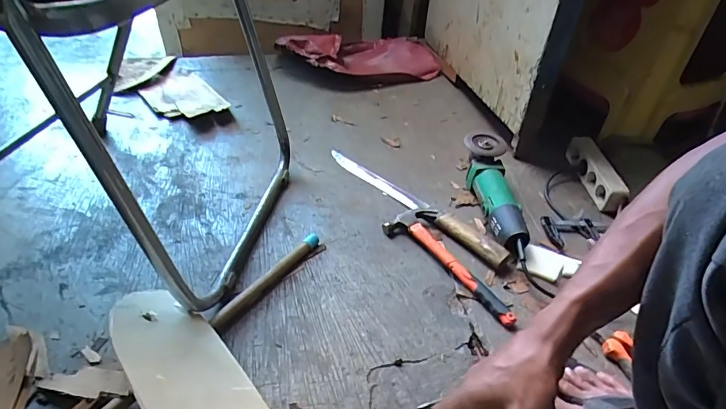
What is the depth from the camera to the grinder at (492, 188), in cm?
84.8
